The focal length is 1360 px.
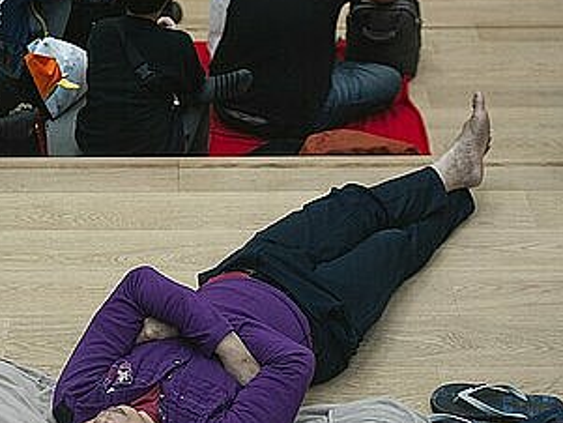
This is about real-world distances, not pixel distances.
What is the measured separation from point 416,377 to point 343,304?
0.63 ft

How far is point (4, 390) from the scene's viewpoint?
2.21m

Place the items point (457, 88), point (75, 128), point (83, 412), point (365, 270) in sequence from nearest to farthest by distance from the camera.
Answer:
point (83, 412)
point (365, 270)
point (75, 128)
point (457, 88)

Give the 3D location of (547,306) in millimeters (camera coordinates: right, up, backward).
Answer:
(520, -185, -2715)

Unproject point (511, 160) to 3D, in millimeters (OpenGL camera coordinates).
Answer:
(545, 123, -3276)

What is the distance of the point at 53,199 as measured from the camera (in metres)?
2.97

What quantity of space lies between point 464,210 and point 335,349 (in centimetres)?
59

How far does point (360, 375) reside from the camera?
2.55 meters

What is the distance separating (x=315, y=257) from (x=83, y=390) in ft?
2.04

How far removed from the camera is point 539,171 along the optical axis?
313cm

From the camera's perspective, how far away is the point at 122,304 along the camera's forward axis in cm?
231

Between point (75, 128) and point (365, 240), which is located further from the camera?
point (75, 128)

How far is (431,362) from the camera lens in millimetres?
2583

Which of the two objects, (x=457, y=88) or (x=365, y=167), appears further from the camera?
(x=457, y=88)

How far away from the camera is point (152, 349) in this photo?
2286 millimetres

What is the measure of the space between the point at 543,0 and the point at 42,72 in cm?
194

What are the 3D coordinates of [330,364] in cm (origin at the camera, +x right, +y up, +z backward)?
(9, -28, -250)

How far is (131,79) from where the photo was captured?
3112 mm

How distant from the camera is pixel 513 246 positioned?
289cm

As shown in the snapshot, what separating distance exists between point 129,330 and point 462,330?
2.31ft

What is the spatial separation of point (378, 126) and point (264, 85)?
38 cm

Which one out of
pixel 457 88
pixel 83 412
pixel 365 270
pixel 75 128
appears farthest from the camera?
pixel 457 88

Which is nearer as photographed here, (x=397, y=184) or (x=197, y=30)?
(x=397, y=184)
